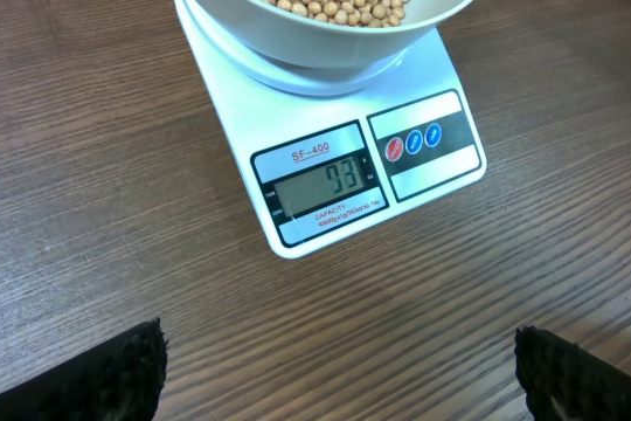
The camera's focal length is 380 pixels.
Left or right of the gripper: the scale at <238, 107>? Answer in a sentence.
With the gripper as reference, the scale at <238, 107> sits to the left.

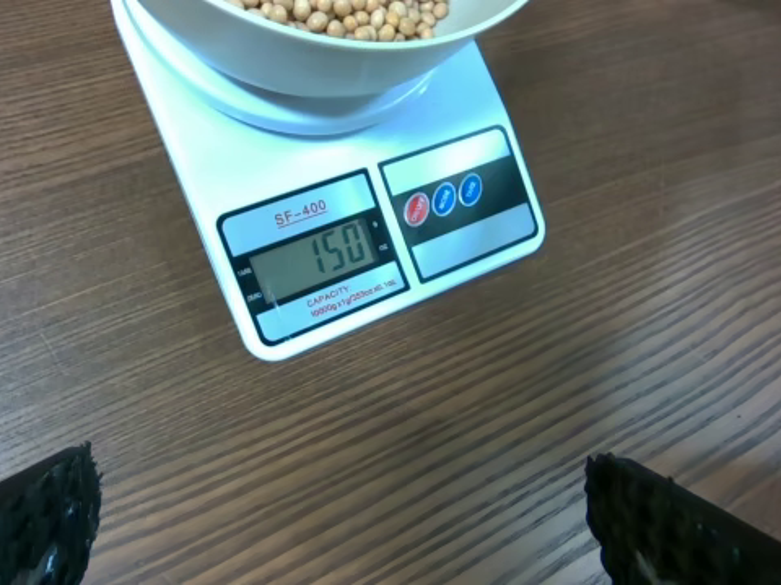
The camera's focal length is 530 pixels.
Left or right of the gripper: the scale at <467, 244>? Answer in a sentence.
With the gripper as reference, the scale at <467, 244> sits to the right.

